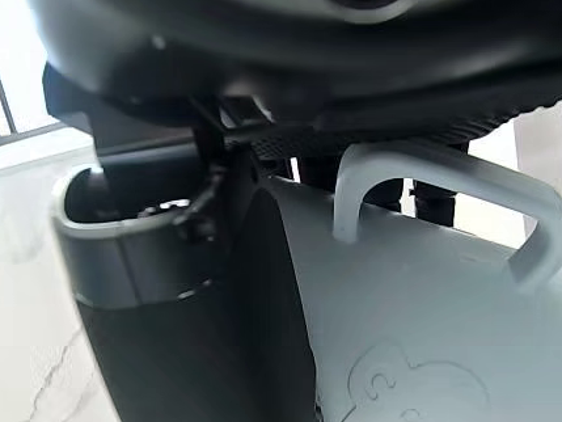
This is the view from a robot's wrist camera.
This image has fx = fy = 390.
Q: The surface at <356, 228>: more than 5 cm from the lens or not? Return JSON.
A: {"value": true}
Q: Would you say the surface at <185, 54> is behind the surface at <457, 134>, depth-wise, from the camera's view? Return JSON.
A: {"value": false}
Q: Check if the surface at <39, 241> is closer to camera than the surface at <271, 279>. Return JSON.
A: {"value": false}
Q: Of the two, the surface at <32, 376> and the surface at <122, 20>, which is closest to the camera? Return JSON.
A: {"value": "surface at <122, 20>"}
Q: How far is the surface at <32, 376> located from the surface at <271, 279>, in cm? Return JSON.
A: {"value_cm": 103.1}
